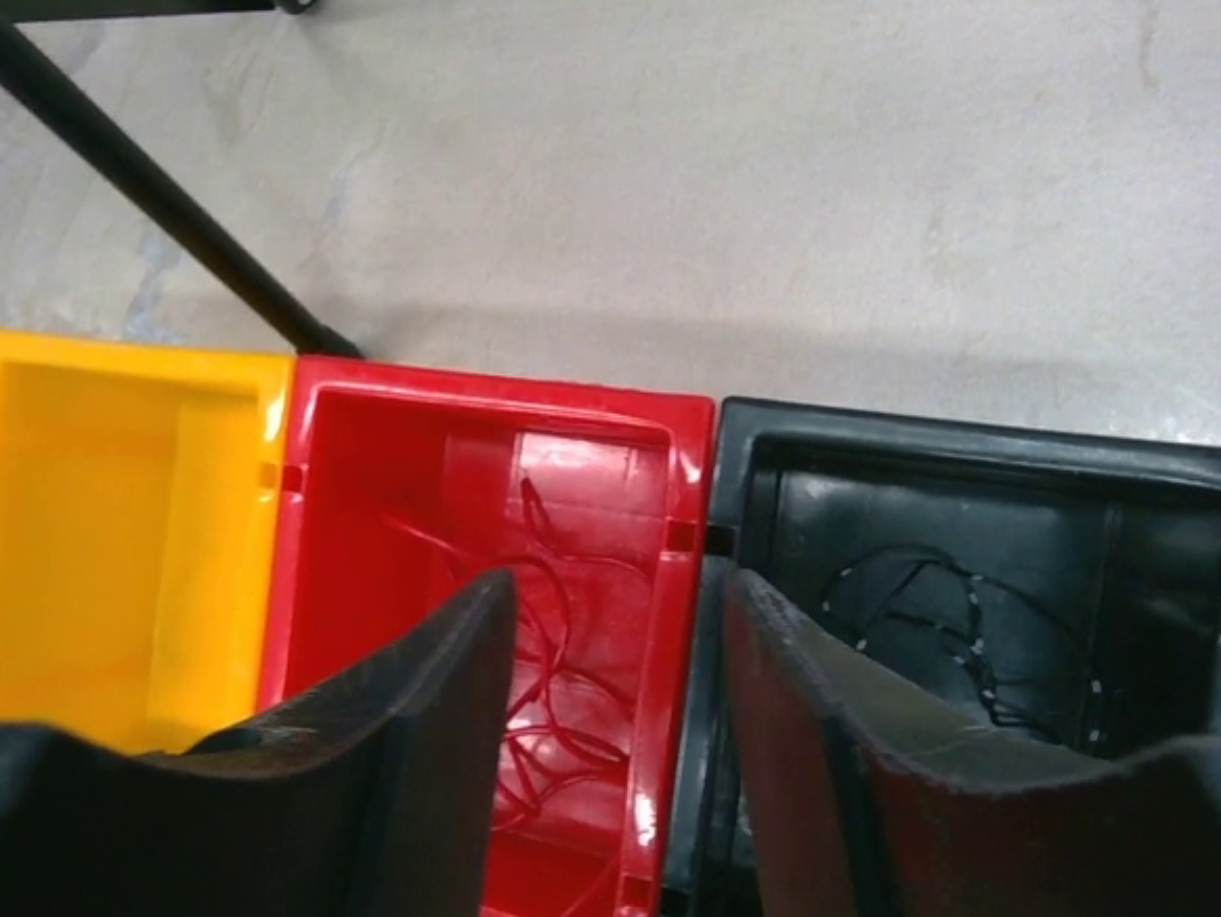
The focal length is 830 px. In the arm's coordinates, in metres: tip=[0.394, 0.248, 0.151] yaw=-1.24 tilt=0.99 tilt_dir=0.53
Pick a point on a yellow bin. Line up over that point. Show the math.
Yellow bin: at (105, 622)
Where the gripper would land: (682, 581)
Error right in the picture ≈ -0.237 m
Error up in the picture ≈ -0.019 m
Picture right, in the arm's axes = (cos(yaw), sin(yaw)) = (cos(-1.24), sin(-1.24)) = (0.325, -0.946)
Picture up, in the arm's axes = (-sin(yaw), cos(yaw)) = (0.946, 0.325)
Move = error right × picture right + error up × picture up = -0.237 × (0.325, -0.946) + (-0.019) × (0.946, 0.325) = (-0.095, 0.218) m
Target = tip + move = (0.394, 0.248) + (-0.095, 0.218) = (0.299, 0.466) m
Length of the move = √((-0.095)² + 0.218²) = 0.238 m
Lined up already (within 0.02 m)? 0.238 ≥ 0.02, so no
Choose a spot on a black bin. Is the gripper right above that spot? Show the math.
Black bin: at (1102, 569)
Where the gripper would land: (682, 581)
Error right in the picture ≈ 0.109 m
Error up in the picture ≈ 0.003 m
Picture right, in the arm's axes = (cos(yaw), sin(yaw)) = (cos(-1.24), sin(-1.24)) = (0.325, -0.946)
Picture up, in the arm's axes = (-sin(yaw), cos(yaw)) = (0.946, 0.325)
Move = error right × picture right + error up × picture up = 0.109 × (0.325, -0.946) + 0.003 × (0.946, 0.325) = (0.038, -0.102) m
Target = tip + move = (0.394, 0.248) + (0.038, -0.102) = (0.432, 0.146) m
Length of the move = √(0.038² + (-0.102)²) = 0.109 m
Lined up (within 0.02 m)? 0.109 ≥ 0.02, so no
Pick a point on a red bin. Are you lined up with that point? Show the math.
Red bin: at (426, 477)
Where the gripper would land: (682, 581)
Error right in the picture ≈ -0.107 m
Error up in the picture ≈ 0.034 m
Picture right, in the arm's axes = (cos(yaw), sin(yaw)) = (cos(-1.24), sin(-1.24)) = (0.325, -0.946)
Picture up, in the arm's axes = (-sin(yaw), cos(yaw)) = (0.946, 0.325)
Move = error right × picture right + error up × picture up = -0.107 × (0.325, -0.946) + 0.034 × (0.946, 0.325) = (-0.003, 0.112) m
Target = tip + move = (0.394, 0.248) + (-0.003, 0.112) = (0.391, 0.360) m
Length of the move = √((-0.003)² + 0.112²) = 0.112 m
Lined up (within 0.02 m)? 0.112 ≥ 0.02, so no
